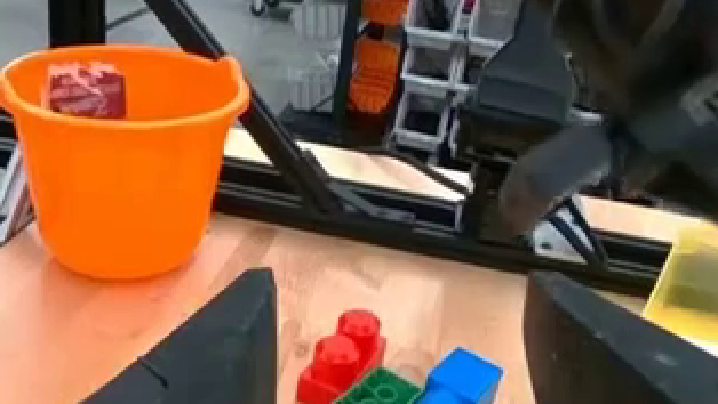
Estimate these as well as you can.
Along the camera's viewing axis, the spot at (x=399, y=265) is 583 mm out.
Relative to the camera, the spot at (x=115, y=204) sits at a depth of 464 mm.
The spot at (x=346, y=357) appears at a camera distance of 422 mm.
